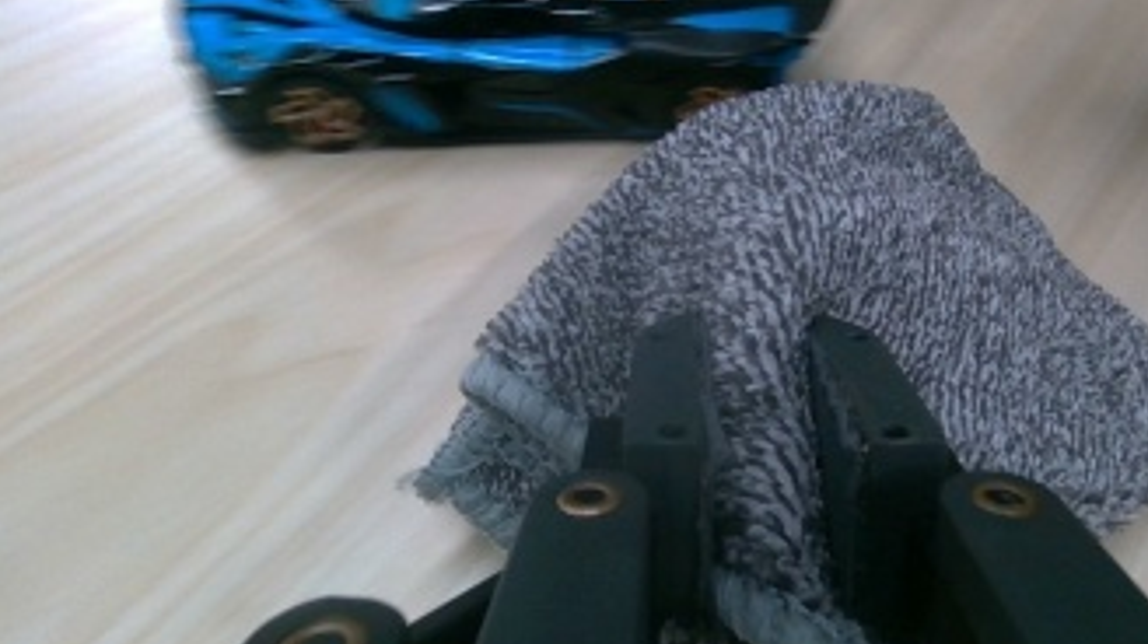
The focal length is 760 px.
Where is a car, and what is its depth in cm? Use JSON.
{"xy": [498, 15], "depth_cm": 16.6}
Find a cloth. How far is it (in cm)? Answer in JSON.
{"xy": [880, 229], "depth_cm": 10.0}
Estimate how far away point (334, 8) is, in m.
0.167
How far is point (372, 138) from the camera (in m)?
0.174
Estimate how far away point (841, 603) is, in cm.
7.8
